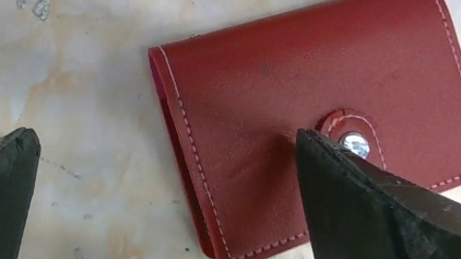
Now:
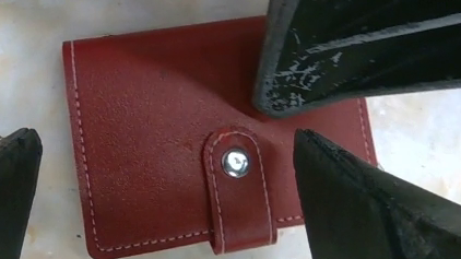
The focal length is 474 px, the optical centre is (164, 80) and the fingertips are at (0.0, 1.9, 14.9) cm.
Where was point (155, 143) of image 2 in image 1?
[268, 140]
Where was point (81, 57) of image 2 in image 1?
[172, 61]
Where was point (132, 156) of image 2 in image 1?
[248, 157]
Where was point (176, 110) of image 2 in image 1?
[283, 103]
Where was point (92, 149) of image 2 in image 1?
[205, 156]
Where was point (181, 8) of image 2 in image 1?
[255, 0]
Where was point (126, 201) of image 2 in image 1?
[251, 204]
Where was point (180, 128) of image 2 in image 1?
[291, 120]
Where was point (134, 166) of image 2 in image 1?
[252, 166]
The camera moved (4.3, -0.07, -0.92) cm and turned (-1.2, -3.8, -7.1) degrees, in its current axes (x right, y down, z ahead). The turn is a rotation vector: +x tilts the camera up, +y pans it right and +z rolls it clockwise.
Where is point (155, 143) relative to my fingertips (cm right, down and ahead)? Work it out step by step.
In image 1: (268, 140)
Lens distortion: small
Without the rotation = (268, 140) rotated by (1.2, 3.8, 7.1) degrees = (293, 145)
Parallax in x = 293 − 155 = 138 px
Pixels from centre = 293 − 164 = 129 px
Depth = (focal length × move right − pixels from centre × move ahead) ÷ parallax = (474 × 4.3 − 129 × (-0.92)) ÷ 138 = (2038.2 − (-118.68)) ÷ 138 = 2156.88 ÷ 138 = 15.6 cm
Right of the camera = (x − centre x) × depth ÷ focal length = (155 − 164) × 15.6 ÷ 474 = -0.3 cm
Down from the camera = (y − centre y) × depth ÷ focal length = (143 − 80) × 15.6 ÷ 474 = 2.1 cm
Offset = (right, down, depth) − fingertips = (-0.3, 2.1, 15.6) − (0.0, 1.9, 14.9) = (-0.3, 0.2, 0.7) cm
Between the fingers? yes
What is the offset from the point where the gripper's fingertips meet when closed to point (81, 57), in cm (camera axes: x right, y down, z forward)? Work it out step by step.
In image 1: (172, 61)
Lens distortion: small
Without the rotation = (172, 61) rotated by (1.2, 3.8, 7.1) degrees = (206, 54)
Parallax in x = 206 − 81 = 125 px
Pixels from centre = 206 − 164 = 42 px
Depth = (focal length × move right − pixels from centre × move ahead) ÷ parallax = (474 × 4.3 − 42 × (-0.92)) ÷ 125 = (2038.2 − (-38.64)) ÷ 125 = 2076.84 ÷ 125 = 16.6 cm
Right of the camera = (x − centre x) × depth ÷ focal length = (81 − 164) × 16.6 ÷ 474 = -2.9 cm
Down from the camera = (y − centre y) × depth ÷ focal length = (57 − 80) × 16.6 ÷ 474 = -0.8 cm
Offset = (right, down, depth) − fingertips = (-2.9, -0.8, 16.6) − (0.0, 1.9, 14.9) = (-2.9, -2.7, 1.7) cm
Between the fingers? no
